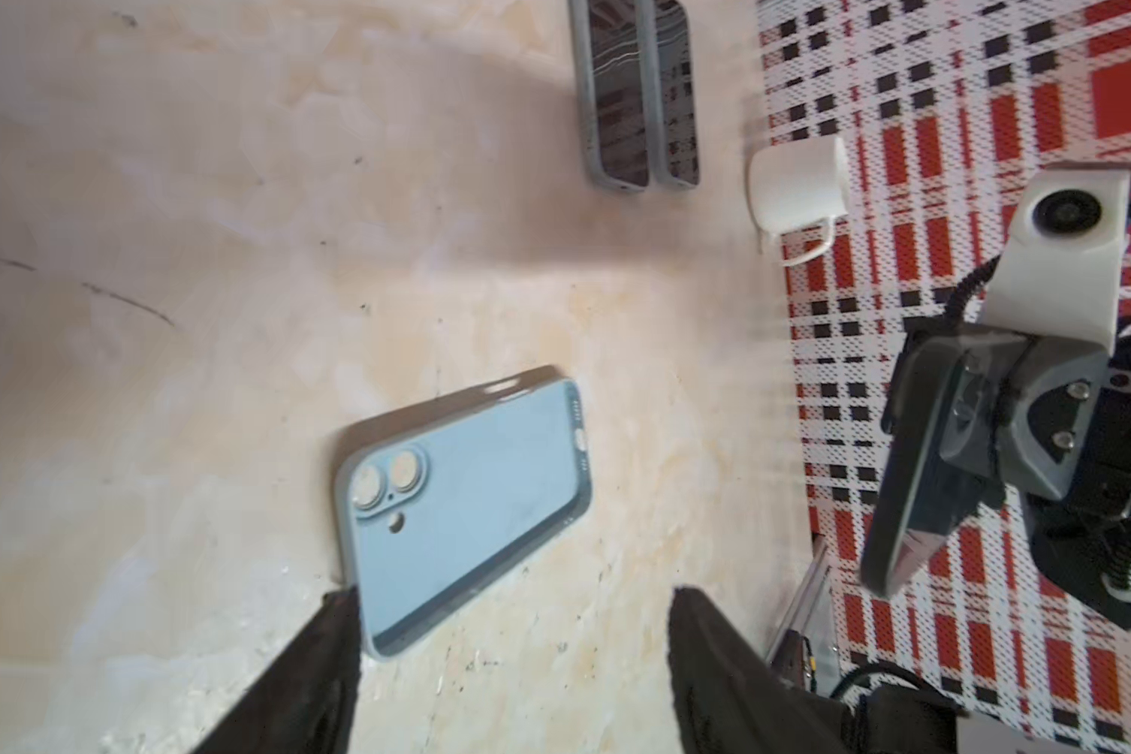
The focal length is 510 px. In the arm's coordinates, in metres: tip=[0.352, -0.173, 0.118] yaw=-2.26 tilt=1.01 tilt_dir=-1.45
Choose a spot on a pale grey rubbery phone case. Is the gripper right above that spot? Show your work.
Pale grey rubbery phone case: pixel (503, 487)
Where the gripper would land: (265, 543)
Gap right in the image: about 0.112 m
Gap up in the image: about 0.008 m
Image right, in the arm's axes = (cos(yaw), sin(yaw)) = (cos(-2.26), sin(-2.26)) = (-0.636, -0.772)
Image up, in the arm's axes = (-sin(yaw), cos(yaw)) = (0.772, -0.636)
Move = gap right * image right + gap up * image up = 0.112 * (-0.636, -0.772) + 0.008 * (0.772, -0.636) = (-0.065, -0.092) m
Target = tip + move = (0.352, -0.173) + (-0.065, -0.092) = (0.287, -0.265) m
Distance to move = sqrt((-0.065)^2 + (-0.092)^2) = 0.113 m
Lined up (within 0.02 m)? 0.113 >= 0.02, so no
